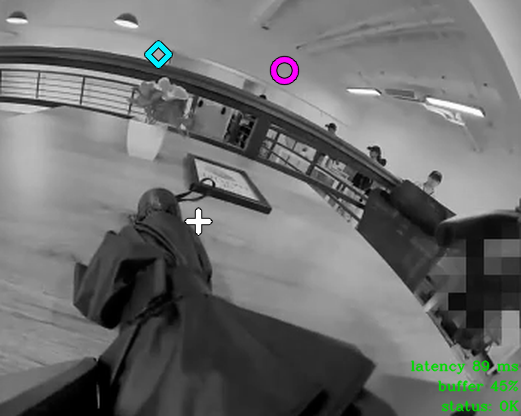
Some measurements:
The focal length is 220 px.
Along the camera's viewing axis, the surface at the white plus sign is 0.27 meters out.
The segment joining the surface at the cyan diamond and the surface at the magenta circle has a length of 3.22 meters.
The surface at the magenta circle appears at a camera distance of 5.75 meters.
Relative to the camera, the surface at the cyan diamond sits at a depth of 4.91 meters.
